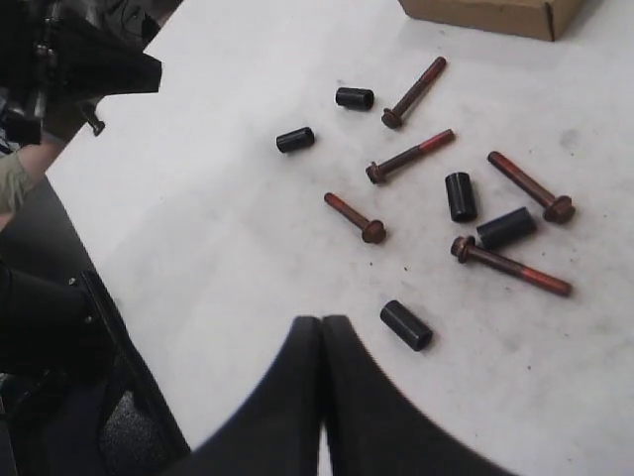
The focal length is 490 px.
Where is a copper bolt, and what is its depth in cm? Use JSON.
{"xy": [377, 173], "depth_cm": 39.3}
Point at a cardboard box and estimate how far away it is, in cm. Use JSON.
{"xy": [536, 19], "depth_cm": 36.0}
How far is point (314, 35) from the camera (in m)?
0.537
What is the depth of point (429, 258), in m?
0.352
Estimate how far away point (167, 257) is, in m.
0.514
